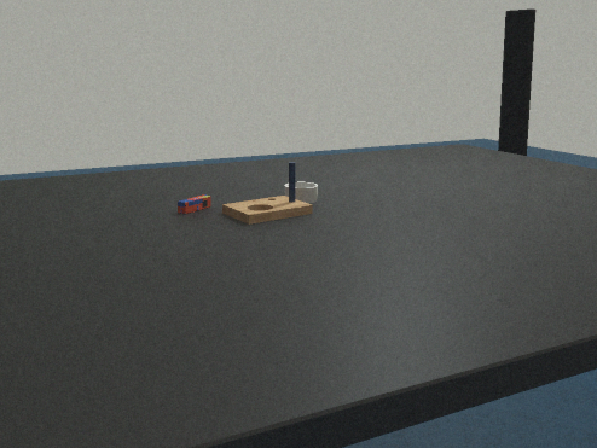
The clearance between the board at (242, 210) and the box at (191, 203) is 3.7 cm.
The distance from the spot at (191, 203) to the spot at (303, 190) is 16.5 cm.
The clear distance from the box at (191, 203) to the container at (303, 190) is 11.2 cm.
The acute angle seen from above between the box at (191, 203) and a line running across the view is 55 deg.
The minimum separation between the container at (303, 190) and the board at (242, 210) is 0.9 cm.
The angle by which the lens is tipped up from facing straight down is 75 deg.
